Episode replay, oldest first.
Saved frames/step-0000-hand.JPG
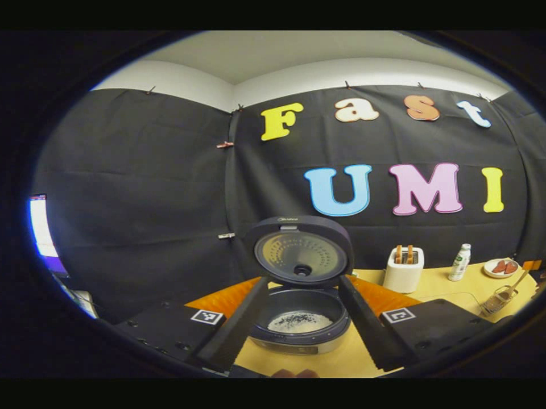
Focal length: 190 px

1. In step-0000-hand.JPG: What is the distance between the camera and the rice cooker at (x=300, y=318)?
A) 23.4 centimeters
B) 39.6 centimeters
B) 39.6 centimeters
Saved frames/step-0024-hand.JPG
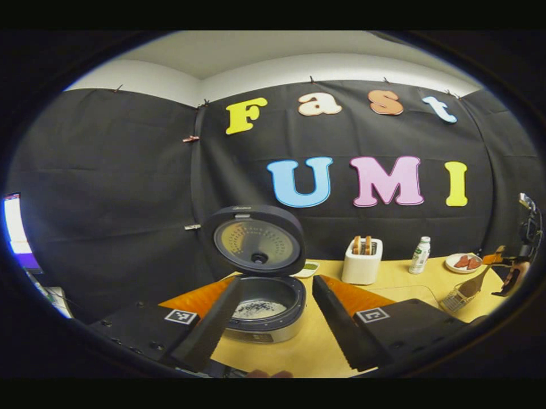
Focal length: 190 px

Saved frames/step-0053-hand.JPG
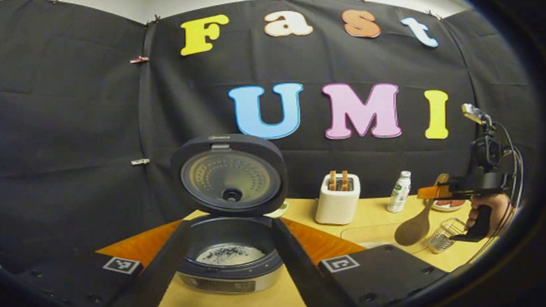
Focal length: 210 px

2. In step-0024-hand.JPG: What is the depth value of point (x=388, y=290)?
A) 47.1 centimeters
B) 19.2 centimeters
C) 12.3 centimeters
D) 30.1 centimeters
A) 47.1 centimeters
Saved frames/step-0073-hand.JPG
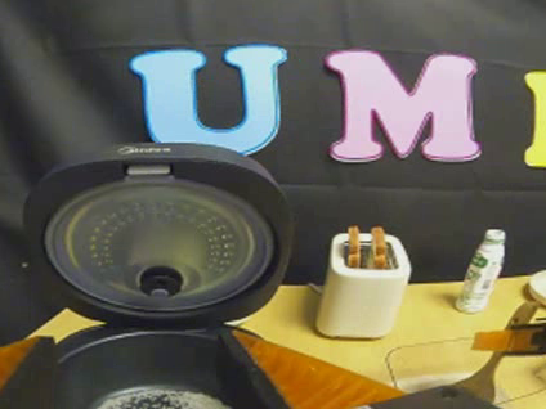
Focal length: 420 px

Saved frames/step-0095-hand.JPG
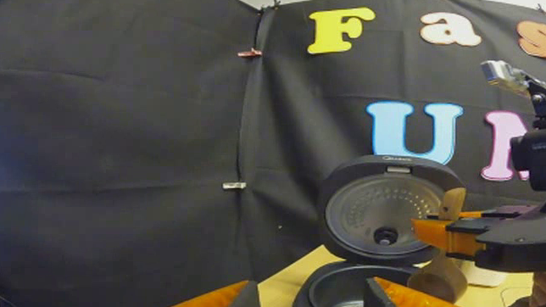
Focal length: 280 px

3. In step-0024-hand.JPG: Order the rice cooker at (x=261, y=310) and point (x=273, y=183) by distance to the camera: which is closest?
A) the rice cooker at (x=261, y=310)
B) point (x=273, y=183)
A) the rice cooker at (x=261, y=310)
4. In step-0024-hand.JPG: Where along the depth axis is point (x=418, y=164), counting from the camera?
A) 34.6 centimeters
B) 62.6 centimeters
B) 62.6 centimeters
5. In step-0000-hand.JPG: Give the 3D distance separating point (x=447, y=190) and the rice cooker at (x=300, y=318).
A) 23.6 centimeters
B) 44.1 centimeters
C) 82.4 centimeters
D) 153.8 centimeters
C) 82.4 centimeters
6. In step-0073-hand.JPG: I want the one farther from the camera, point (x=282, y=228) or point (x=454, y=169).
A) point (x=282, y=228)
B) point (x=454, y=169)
B) point (x=454, y=169)
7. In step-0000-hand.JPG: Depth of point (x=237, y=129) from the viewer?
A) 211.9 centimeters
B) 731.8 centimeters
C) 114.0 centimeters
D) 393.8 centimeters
C) 114.0 centimeters
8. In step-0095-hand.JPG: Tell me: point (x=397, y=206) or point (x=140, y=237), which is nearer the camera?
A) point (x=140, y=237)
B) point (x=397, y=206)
B) point (x=397, y=206)
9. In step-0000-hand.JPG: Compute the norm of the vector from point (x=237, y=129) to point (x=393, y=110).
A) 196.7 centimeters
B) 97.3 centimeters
B) 97.3 centimeters
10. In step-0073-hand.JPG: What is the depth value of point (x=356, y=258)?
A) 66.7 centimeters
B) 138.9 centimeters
A) 66.7 centimeters
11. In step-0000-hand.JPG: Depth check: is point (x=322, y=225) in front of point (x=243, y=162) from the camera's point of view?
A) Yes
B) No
A) Yes
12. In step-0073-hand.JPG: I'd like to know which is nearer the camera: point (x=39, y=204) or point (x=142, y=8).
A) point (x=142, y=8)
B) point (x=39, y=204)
B) point (x=39, y=204)
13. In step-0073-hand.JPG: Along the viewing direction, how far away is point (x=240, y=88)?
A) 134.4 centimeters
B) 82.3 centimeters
B) 82.3 centimeters
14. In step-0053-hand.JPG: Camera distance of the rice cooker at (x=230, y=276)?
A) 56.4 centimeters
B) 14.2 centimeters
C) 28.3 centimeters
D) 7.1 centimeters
C) 28.3 centimeters
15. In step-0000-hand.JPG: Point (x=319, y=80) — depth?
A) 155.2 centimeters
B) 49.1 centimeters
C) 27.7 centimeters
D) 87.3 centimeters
D) 87.3 centimeters
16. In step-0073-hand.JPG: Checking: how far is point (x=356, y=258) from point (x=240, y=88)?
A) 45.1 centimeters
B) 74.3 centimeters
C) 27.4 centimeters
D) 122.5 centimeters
A) 45.1 centimeters
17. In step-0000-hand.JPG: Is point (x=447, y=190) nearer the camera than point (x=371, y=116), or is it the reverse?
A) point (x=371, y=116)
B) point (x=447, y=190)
B) point (x=447, y=190)
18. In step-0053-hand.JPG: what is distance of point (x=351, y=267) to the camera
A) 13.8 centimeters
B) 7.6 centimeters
B) 7.6 centimeters
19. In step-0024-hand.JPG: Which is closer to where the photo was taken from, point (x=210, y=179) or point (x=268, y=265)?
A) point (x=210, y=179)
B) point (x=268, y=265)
B) point (x=268, y=265)
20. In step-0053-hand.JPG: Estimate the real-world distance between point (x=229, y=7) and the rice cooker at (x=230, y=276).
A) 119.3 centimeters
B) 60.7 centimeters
A) 119.3 centimeters
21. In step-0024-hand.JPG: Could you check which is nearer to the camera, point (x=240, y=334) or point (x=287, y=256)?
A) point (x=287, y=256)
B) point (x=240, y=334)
B) point (x=240, y=334)
